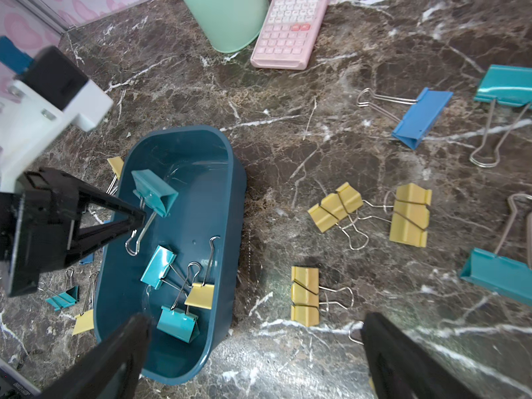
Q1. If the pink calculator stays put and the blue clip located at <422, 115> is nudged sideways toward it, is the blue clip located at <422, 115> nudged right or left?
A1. Left

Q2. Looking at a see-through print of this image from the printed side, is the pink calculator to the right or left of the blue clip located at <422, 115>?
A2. Left

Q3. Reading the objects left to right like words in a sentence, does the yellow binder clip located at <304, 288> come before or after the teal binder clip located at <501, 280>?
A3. Before

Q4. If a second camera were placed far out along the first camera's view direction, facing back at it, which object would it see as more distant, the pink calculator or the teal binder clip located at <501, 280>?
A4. The teal binder clip

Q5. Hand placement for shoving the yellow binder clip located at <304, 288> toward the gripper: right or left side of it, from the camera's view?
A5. Right

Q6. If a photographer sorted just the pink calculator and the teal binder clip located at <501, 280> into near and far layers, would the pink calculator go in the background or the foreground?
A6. The background

